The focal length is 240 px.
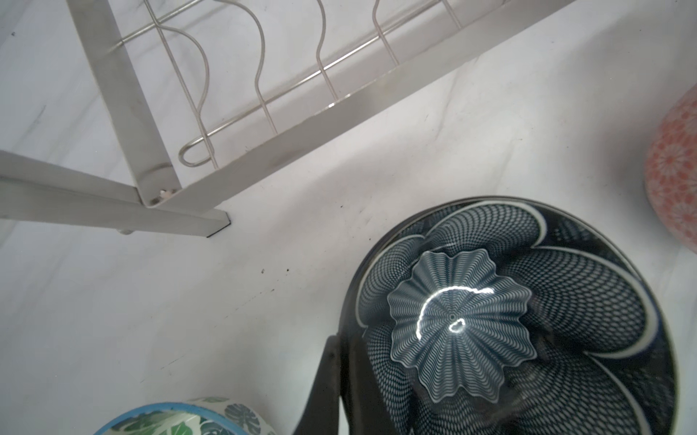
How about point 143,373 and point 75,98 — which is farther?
point 75,98

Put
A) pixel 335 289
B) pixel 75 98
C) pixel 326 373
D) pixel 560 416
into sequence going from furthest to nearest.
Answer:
pixel 75 98 > pixel 335 289 > pixel 560 416 > pixel 326 373

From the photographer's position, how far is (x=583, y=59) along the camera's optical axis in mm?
164

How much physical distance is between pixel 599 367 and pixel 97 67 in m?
0.267

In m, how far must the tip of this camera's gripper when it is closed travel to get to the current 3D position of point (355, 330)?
0.009

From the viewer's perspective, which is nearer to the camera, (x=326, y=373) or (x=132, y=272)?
(x=326, y=373)

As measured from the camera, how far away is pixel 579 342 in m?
0.111

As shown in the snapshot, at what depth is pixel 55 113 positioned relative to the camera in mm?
201

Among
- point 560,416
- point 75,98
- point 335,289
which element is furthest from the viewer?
point 75,98

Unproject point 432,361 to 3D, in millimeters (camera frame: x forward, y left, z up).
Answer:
(129, -46, -74)

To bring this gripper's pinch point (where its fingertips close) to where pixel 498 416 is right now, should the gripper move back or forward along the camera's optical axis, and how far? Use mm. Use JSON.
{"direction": "forward", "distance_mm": 18}

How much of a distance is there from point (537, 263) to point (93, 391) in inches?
11.56

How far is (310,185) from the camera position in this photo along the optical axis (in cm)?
17.3

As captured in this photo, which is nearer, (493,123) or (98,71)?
(98,71)

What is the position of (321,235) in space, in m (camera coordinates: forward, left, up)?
(0.169, 0.016, -0.016)

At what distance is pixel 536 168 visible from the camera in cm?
15.8

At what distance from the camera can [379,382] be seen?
0.368 feet

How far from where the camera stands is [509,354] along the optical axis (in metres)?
0.126

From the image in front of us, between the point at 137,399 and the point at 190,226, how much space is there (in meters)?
0.126

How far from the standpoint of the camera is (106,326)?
0.177m

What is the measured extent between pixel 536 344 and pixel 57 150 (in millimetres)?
354

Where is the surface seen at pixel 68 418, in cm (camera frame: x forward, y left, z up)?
(17.2, 19.5, -13.7)

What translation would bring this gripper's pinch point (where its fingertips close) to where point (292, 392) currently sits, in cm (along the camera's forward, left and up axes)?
(6.6, 3.4, -6.0)

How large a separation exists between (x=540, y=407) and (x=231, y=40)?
0.276 metres

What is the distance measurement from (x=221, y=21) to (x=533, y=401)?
0.291 m

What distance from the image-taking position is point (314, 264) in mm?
167

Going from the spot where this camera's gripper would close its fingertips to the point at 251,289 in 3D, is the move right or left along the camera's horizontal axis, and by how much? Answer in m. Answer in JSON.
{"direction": "left", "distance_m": 0.064}
